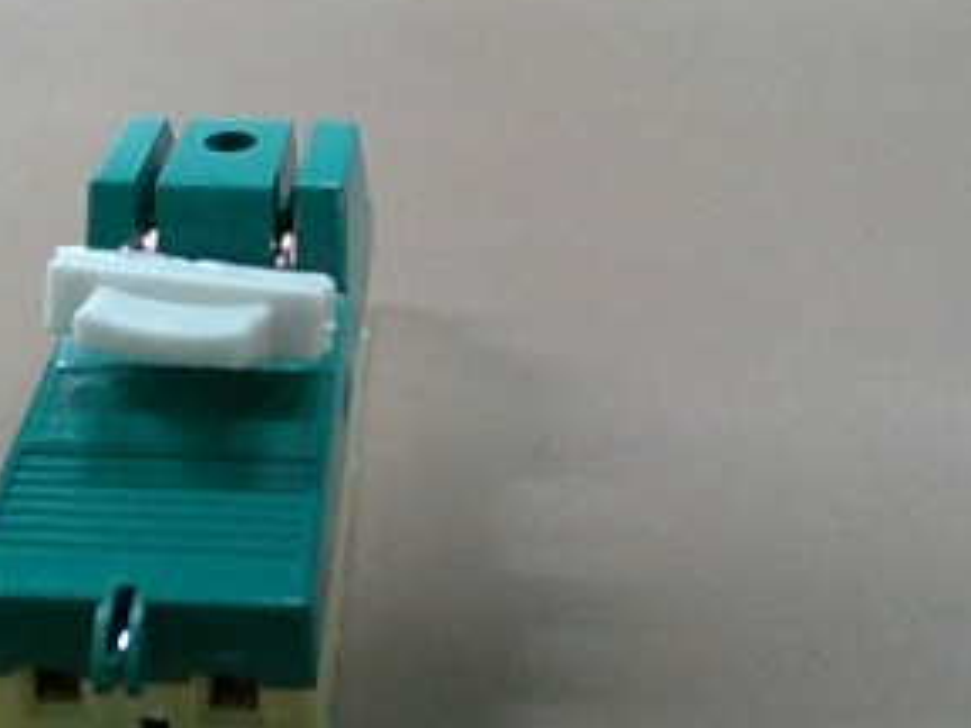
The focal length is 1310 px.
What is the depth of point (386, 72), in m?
0.385
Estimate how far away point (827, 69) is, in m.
0.385
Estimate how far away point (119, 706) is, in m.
0.161
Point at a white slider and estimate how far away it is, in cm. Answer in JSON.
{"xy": [146, 308], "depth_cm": 17.1}
